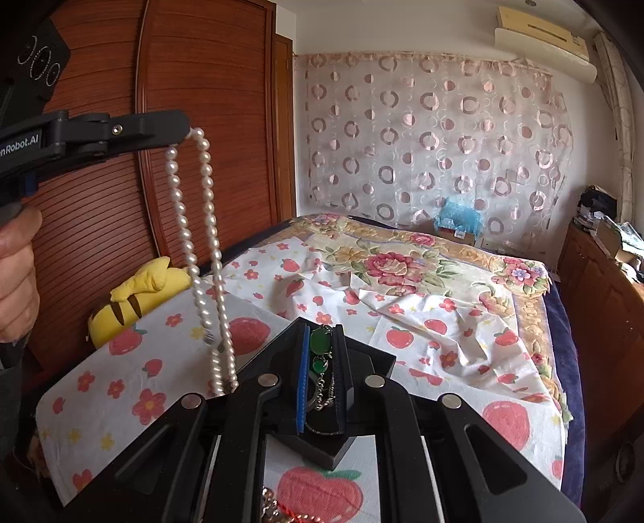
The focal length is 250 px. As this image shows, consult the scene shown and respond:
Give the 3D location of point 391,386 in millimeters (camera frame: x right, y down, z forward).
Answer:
(23, 38, 74)

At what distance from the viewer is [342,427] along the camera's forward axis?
6.6 centimetres

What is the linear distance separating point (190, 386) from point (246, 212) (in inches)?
41.63

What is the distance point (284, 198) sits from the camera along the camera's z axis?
2227 millimetres

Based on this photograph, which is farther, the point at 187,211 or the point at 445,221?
the point at 445,221

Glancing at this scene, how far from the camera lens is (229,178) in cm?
103.5

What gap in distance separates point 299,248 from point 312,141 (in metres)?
1.403

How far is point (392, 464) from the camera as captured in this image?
0.044m

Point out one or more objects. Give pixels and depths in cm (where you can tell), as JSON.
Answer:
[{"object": "green-stone bracelet", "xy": [321, 342]}, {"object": "black tray", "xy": [322, 451], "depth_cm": 15.8}, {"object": "strawberry-print sheet", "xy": [423, 334], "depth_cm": 67.6}, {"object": "yellow plush toy", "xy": [137, 298], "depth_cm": 55.5}, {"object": "pearl necklace", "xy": [189, 247]}]

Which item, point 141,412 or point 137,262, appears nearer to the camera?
point 141,412

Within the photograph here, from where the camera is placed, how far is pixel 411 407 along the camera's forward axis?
0.064 m

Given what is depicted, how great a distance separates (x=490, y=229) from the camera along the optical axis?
5.228 feet

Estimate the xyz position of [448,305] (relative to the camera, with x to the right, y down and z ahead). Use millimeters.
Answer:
(458, 124, 800)

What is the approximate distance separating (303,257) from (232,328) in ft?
2.390

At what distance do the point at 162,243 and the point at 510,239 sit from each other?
220.8 cm

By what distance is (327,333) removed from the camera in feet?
0.382

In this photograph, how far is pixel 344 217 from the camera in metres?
1.458

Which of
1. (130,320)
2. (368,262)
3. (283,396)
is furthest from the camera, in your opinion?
(368,262)
